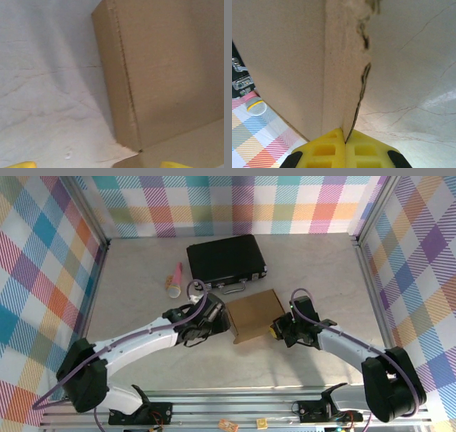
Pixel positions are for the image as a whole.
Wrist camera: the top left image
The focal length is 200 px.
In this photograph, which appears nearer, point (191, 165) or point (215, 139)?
point (191, 165)

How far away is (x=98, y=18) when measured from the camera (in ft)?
0.649

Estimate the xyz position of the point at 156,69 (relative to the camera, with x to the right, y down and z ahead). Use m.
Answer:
(0.041, -0.013, 0.192)

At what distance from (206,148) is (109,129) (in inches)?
3.86

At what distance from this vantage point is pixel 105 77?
21.1 centimetres

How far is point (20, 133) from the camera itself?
17.4cm

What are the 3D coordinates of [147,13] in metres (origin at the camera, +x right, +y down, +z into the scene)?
(0.031, -0.064, 0.189)

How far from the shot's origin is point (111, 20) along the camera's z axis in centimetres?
17.5

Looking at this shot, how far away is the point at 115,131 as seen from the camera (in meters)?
0.211

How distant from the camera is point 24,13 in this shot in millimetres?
183

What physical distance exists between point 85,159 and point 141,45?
0.124 m

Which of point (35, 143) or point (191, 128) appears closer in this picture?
point (35, 143)

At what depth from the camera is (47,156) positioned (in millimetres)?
183

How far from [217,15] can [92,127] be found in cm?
18.0

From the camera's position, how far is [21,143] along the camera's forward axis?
17.4 cm

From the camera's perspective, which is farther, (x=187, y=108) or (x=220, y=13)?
(x=220, y=13)

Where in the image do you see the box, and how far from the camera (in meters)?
(187, 59), 0.209 meters

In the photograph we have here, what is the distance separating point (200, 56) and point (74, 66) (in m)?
0.130
